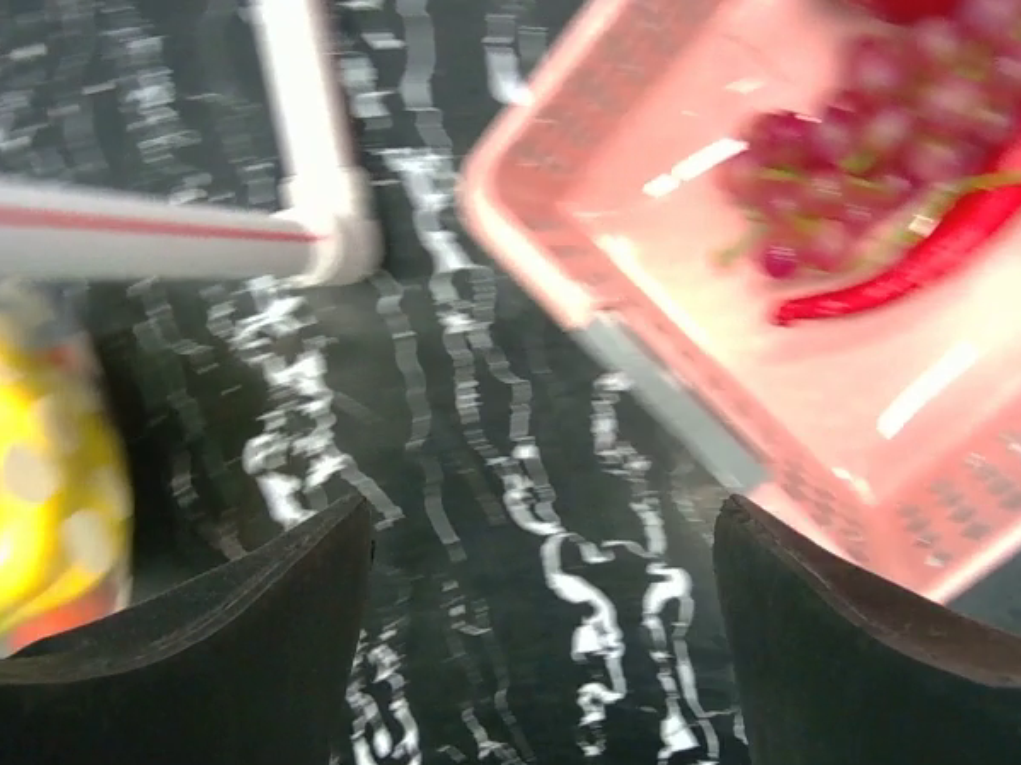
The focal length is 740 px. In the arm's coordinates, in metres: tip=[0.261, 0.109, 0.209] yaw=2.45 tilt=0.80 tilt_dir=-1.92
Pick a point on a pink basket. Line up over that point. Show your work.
Pink basket: at (938, 418)
Spot straight below the gripper: (681, 403)
Gap right in the picture ~ 0.103 m
Gap up in the picture ~ -0.003 m
Picture right, in the arm's axes = (cos(yaw), sin(yaw)) = (cos(2.45), sin(2.45)) = (-0.770, 0.638)
Picture up, in the arm's axes = (-sin(yaw), cos(yaw)) = (-0.638, -0.770)
Move = gap right * picture right + gap up * picture up = 0.103 * (-0.770, 0.638) + (-0.003) * (-0.638, -0.770) = (-0.077, 0.068) m
New position = tip + move = (0.261, 0.109) + (-0.077, 0.068) = (0.184, 0.177) m
Length of the move = sqrt((-0.077)**2 + 0.068**2) = 0.103 m
Already lined up (within 0.02 m)? 0.103 >= 0.02, so no
